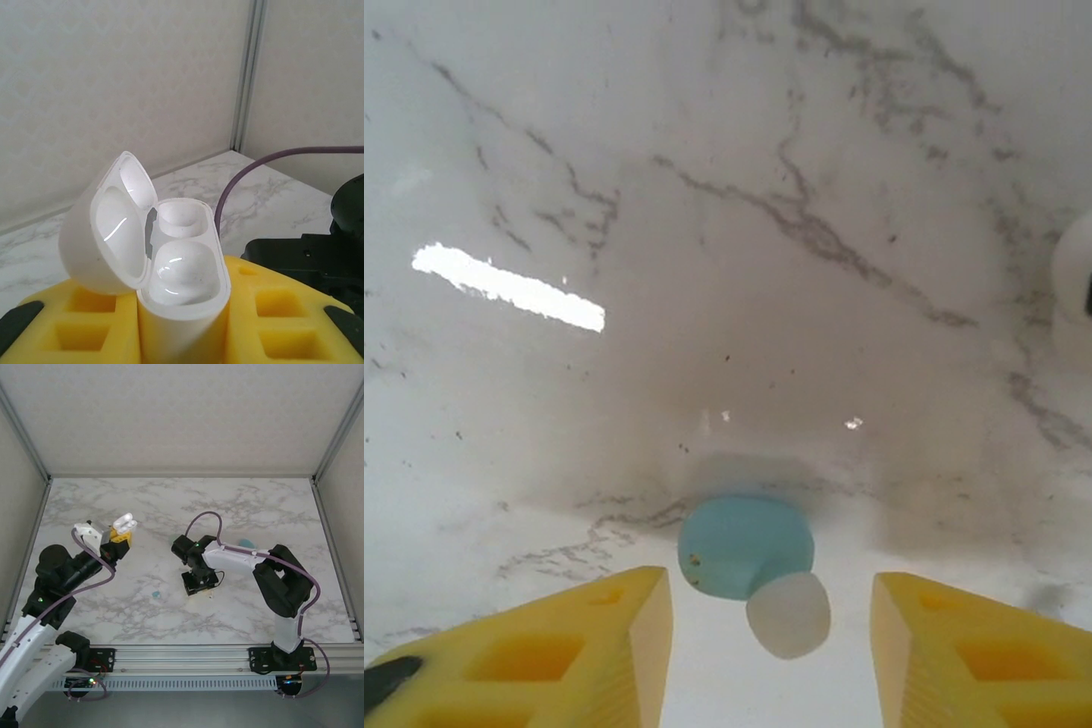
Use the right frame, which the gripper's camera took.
> For the fingers to point straight at the teal earbud at (738, 550), how much horizontal and vertical travel is needed?
left 0.6 cm and up 0.9 cm
